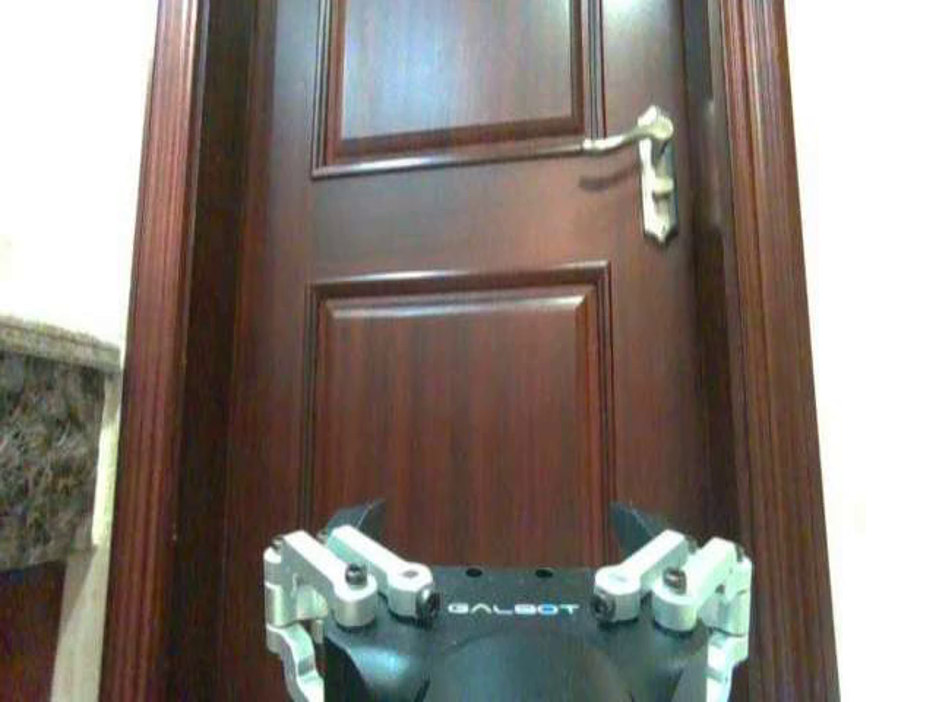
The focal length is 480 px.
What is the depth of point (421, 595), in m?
0.135
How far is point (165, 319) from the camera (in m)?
0.628
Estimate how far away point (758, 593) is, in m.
0.491
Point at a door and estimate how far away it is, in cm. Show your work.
Position in the image: (454, 397)
Edges: (234, 349), (696, 349)
Span in the image = 696 − 234 = 462 px
Real span ≈ 66.7 cm
Distance = focal length × real span / span in the image = 480 × 66.7 / 462 = 69.3 cm
